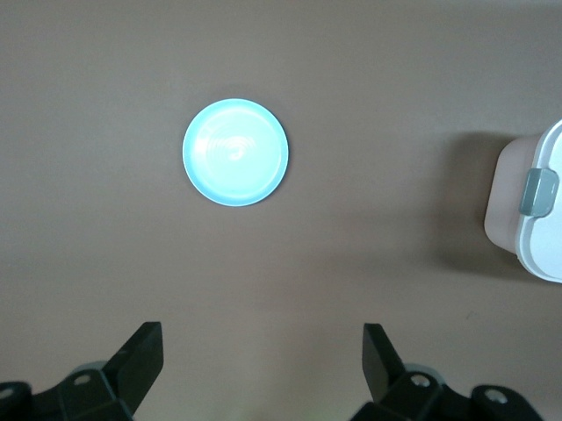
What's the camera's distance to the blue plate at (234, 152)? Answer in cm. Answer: It's 60.5cm away.
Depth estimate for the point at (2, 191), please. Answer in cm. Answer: The point at (2, 191) sits about 62.8cm away.
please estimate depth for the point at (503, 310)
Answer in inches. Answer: Somewhere near 25.2in.
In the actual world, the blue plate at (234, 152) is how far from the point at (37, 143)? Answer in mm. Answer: About 363mm, straight-line.
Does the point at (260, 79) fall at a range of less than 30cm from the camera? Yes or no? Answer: No.
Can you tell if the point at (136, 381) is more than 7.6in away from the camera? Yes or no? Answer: No.
